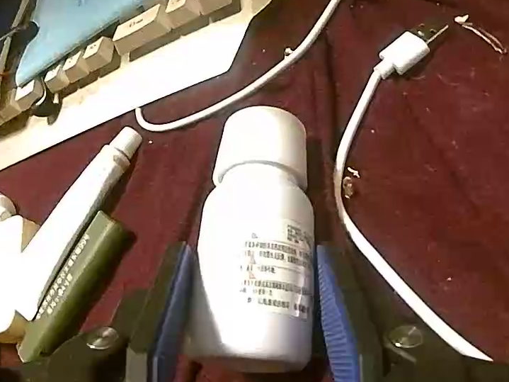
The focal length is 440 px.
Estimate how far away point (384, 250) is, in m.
0.122
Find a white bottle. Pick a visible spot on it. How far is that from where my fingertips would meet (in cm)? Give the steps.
Where the fingertips would meet: pixel (257, 259), depth ≈ 12.9 cm
White bottle: pixel (253, 294), depth ≈ 10.4 cm
Ahead = object depth - fingertip depth = 10.4 - 12.9 = -2.5 cm
Right of the fingertips ≈ -0.1 cm
Down from the fingertips ≈ 0.2 cm
Distance = sqrt(ahead^2 + right^2 + down^2) = sqrt((-2.5)^2 + (-0.1)^2 + 0.2^2) = 2.5 cm
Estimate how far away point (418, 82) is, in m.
0.147
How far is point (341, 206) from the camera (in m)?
0.136
